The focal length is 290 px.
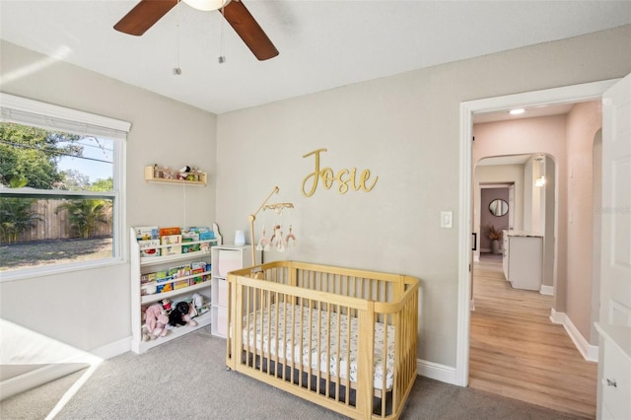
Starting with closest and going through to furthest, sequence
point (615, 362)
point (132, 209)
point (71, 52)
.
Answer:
1. point (615, 362)
2. point (71, 52)
3. point (132, 209)

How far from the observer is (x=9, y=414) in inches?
71.5

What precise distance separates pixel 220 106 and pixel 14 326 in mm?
2515

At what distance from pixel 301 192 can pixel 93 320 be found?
2.07 meters

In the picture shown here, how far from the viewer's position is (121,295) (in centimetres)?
264

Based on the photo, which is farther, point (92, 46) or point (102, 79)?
point (102, 79)

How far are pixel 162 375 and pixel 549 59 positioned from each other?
3.54 metres

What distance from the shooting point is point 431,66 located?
2273 millimetres

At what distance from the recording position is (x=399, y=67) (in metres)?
2.30

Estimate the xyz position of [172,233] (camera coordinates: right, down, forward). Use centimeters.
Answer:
(-145, 23, 298)

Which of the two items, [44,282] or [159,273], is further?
[159,273]

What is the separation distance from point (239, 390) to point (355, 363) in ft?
2.98

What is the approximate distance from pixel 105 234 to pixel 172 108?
1377 millimetres

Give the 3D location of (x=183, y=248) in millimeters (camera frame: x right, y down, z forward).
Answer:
(-1368, 405, 3061)

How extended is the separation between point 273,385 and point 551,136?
3.95 meters

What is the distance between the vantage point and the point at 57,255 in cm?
231

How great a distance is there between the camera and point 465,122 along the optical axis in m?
2.15

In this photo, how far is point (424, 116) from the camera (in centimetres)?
230

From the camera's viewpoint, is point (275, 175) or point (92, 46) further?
point (275, 175)

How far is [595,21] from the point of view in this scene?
1710mm

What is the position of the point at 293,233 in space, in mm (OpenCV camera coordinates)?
(-222, 232, 2943)

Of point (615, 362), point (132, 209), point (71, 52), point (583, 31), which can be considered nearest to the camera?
point (615, 362)

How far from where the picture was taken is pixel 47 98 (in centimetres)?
219
